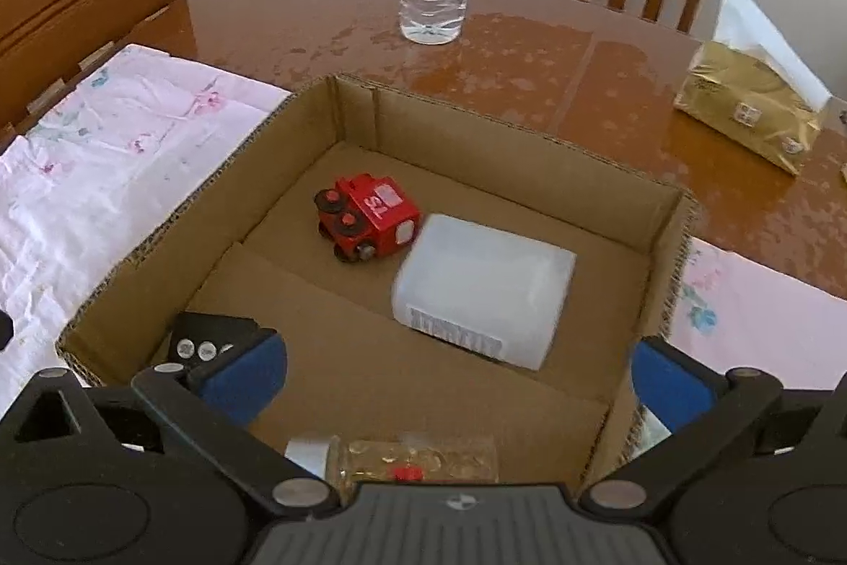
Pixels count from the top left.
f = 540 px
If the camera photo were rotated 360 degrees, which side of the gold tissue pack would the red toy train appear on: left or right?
left
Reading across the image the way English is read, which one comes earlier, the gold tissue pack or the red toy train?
the red toy train
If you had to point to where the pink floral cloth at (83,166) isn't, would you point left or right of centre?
right
